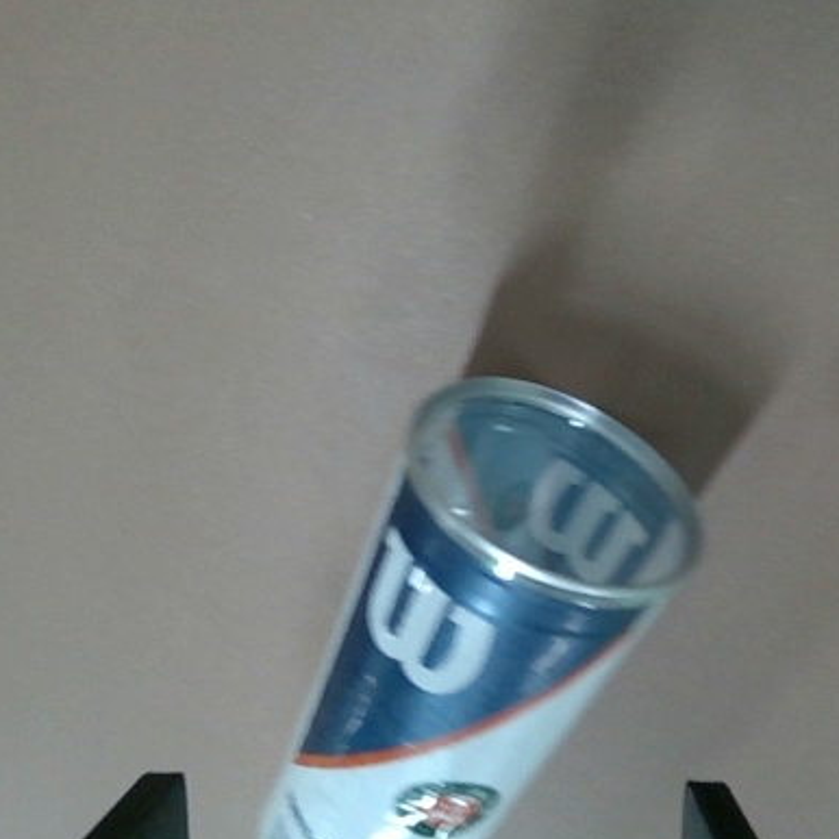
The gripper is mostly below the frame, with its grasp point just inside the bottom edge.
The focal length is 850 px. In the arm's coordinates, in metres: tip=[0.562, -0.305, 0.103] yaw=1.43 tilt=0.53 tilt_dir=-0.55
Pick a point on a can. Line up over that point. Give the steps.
Can: pixel (537, 535)
Spot straight below the gripper: (481, 690)
Gap right in the picture ≈ 0.004 m
Gap up in the picture ≈ 0.008 m
Picture right, in the arm's axes = (cos(yaw), sin(yaw)) = (cos(1.43), sin(1.43)) = (0.140, 0.990)
Picture up, in the arm's axes = (-sin(yaw), cos(yaw)) = (-0.990, 0.140)
Move = gap right * picture right + gap up * picture up = 0.004 * (0.140, 0.990) + 0.008 * (-0.990, 0.140) = (-0.007, 0.005) m
Goal = tip + move = (0.562, -0.305) + (-0.007, 0.005) = (0.555, -0.300) m
Length of the move = sqrt((-0.007)^2 + 0.005^2) = 0.009 m
Already lined up (within 0.02 m)? 0.009 < 0.02, so yes
